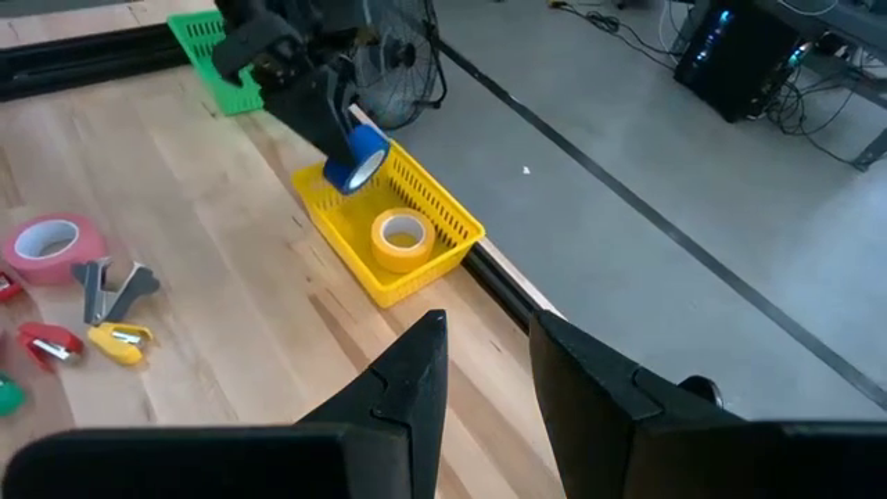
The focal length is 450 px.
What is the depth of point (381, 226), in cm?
42.2
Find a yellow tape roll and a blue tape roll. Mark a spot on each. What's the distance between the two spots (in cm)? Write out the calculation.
Yellow tape roll: pixel (402, 226), depth ≈ 43.7 cm
Blue tape roll: pixel (370, 146), depth ≈ 39.2 cm
Offset in the image plane ≈ 7.2 cm
Depth offset = 43.7 − 39.2 = 4.5 cm
Total distance = √(offset in the image plane² + depth offset²) = √(7.2² + 4.5²) = 8.5 cm
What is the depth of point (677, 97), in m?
2.500
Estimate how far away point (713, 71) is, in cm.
242.9
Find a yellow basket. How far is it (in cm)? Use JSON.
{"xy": [402, 187], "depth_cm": 46.4}
